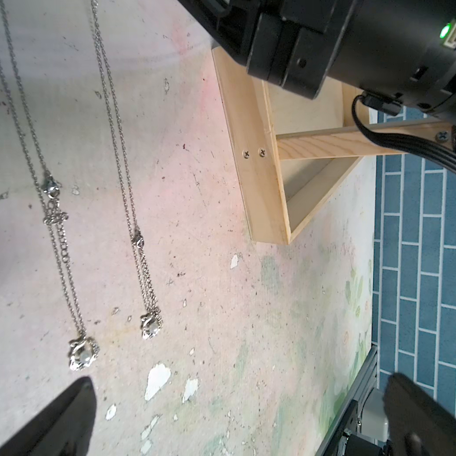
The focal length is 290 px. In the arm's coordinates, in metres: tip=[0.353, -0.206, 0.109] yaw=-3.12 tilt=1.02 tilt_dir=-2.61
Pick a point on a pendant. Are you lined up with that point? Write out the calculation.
Pendant: at (84, 349)
Spot straight below the gripper: (85, 313)
Error right in the picture ≈ -0.001 m
Error up in the picture ≈ -0.017 m
Picture right, in the arm's axes = (cos(yaw), sin(yaw)) = (cos(-3.12), sin(-3.12)) = (-1.000, -0.022)
Picture up, in the arm's axes = (-sin(yaw), cos(yaw)) = (0.022, -1.000)
Move = error right * picture right + error up * picture up = -0.001 * (-1.000, -0.022) + (-0.017) * (0.022, -1.000) = (0.001, 0.017) m
Goal = tip + move = (0.353, -0.206) + (0.001, 0.017) = (0.354, -0.189) m
Distance to move = sqrt(0.001^2 + 0.017^2) = 0.017 m
Lined up (within 0.02 m)? 0.017 < 0.02, so yes
